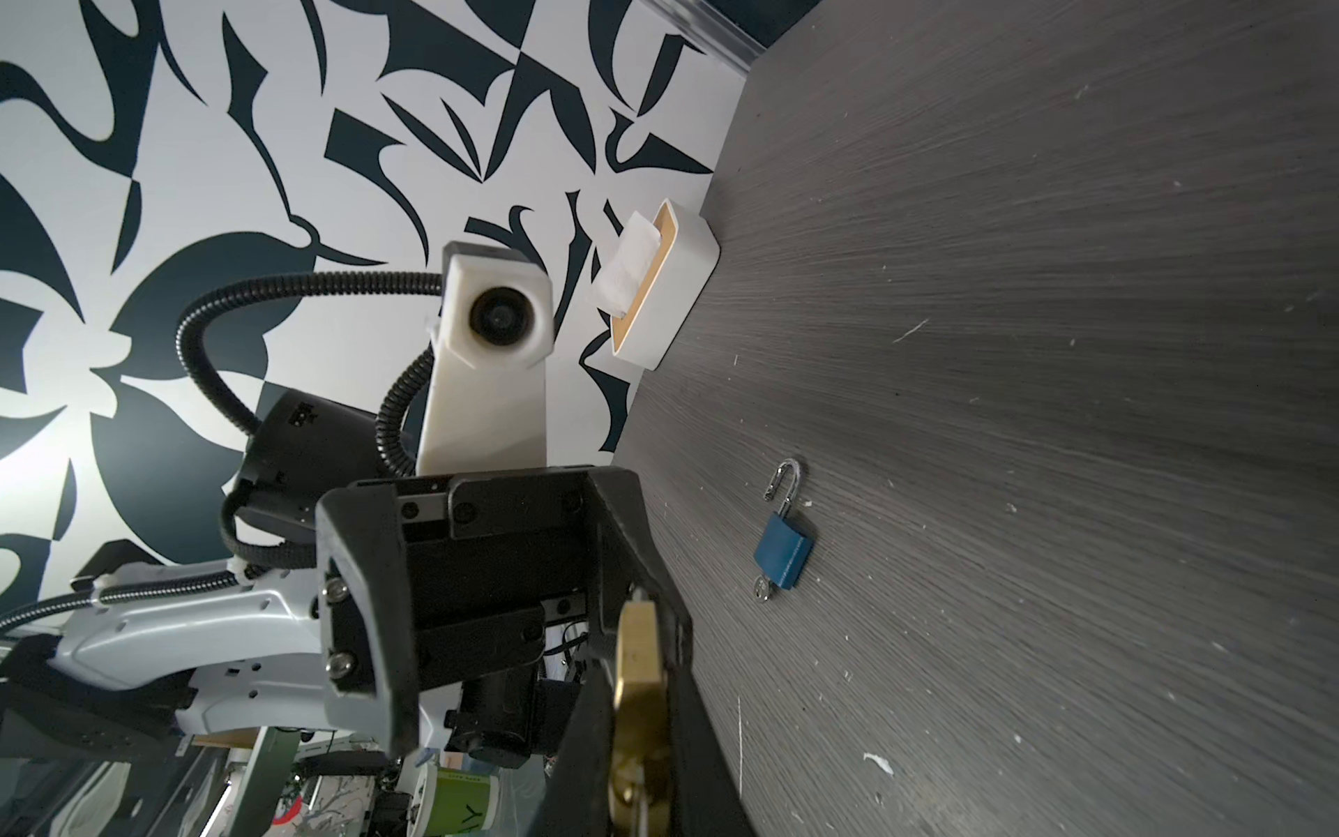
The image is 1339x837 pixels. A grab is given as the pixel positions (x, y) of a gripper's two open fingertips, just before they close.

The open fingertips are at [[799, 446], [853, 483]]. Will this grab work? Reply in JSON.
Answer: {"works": false, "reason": "misses"}

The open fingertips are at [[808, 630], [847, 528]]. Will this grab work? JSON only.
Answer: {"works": false, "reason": "misses"}

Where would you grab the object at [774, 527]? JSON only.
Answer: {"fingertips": [[771, 596], [804, 505]]}

